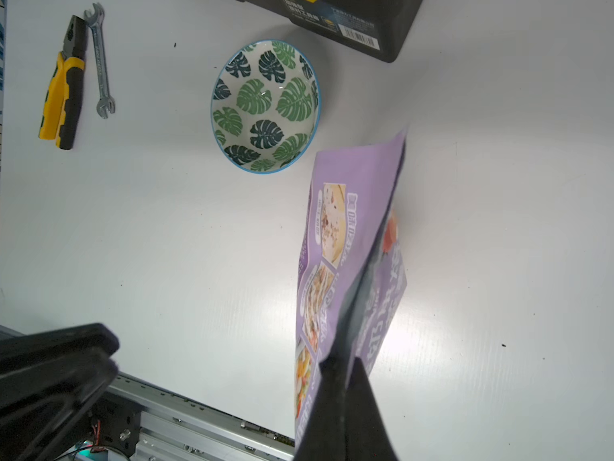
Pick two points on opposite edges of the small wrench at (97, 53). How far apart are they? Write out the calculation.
Real size ≈ 15.4 cm
Opposite edges: (92, 5), (105, 117)
Size in the image = √((105 - 92)² + (117 - 5)²) = 113 px
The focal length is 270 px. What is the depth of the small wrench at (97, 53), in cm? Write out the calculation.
Distance = focal length × real size / size in the image = 270 × 15.4 / 113 = 36.8 cm
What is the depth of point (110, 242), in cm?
39.9
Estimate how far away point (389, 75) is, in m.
0.290
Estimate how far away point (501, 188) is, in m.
0.268
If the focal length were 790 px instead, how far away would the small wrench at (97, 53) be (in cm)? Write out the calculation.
Distance = focal length × real size / size in the image = 790 × 15.4 / 113 = 107.7 cm
